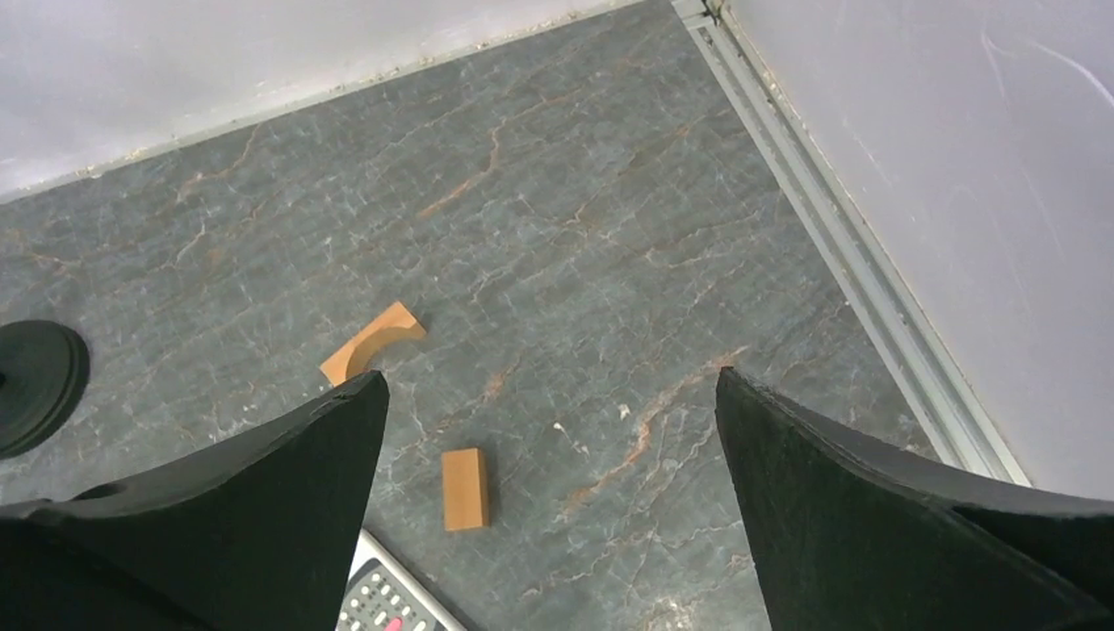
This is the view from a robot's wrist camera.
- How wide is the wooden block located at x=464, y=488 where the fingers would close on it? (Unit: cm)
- Something like 2.9 cm.
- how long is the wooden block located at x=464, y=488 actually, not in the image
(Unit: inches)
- around 2.0 in
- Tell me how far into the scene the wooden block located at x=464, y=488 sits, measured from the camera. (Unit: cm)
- Estimated at 36.9 cm.
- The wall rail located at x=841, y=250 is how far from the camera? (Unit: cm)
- Depth: 43.2 cm.
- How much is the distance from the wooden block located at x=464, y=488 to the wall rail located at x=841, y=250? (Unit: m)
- ~0.328 m
